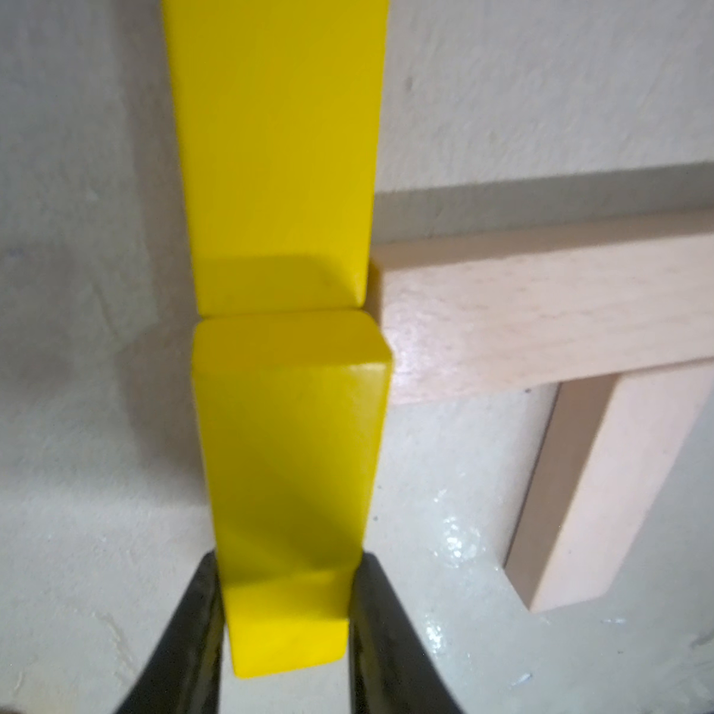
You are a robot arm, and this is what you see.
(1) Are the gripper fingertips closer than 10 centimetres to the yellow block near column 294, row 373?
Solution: yes
